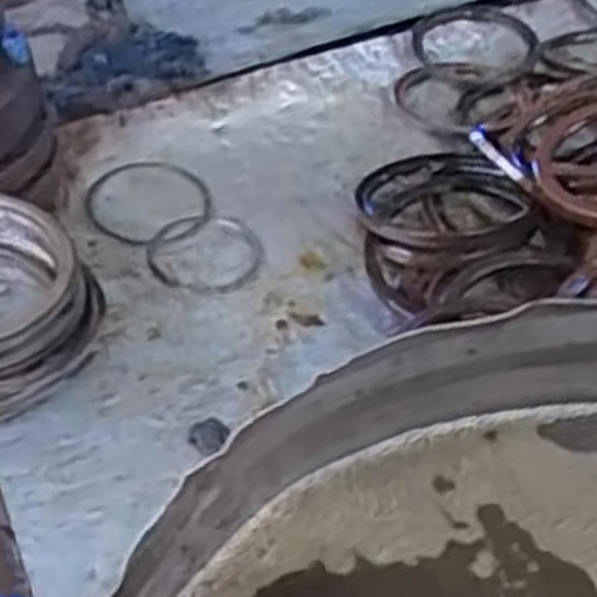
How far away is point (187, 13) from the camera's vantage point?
4.877ft

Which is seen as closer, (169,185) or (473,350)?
(473,350)

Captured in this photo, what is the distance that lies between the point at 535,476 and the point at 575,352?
6.8cm

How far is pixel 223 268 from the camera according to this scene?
42.82 inches

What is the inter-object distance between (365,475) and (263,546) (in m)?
0.072

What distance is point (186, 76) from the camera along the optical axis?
4.345ft

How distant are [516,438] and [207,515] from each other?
0.187m

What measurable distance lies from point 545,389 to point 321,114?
723mm

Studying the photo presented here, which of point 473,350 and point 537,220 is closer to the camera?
point 473,350

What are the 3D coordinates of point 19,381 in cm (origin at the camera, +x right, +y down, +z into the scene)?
(-22.8, 6.8, 88.8)

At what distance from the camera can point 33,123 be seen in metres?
1.051

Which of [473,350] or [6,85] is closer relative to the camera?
[473,350]

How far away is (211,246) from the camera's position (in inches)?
43.41

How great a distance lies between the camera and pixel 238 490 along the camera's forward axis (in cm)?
53.3

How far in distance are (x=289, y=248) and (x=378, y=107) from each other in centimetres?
25.5

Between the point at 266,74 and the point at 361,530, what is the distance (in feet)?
2.723

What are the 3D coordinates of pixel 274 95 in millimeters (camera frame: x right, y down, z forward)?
(-28, -237, 1275)

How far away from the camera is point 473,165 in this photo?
3.820 feet

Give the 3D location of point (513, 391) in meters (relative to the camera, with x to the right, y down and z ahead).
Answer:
(0.114, 0.049, 0.602)

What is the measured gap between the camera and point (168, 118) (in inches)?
48.29

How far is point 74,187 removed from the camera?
45.20 inches

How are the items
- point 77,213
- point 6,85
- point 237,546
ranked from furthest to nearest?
point 77,213, point 6,85, point 237,546

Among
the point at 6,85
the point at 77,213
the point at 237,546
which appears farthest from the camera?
the point at 77,213
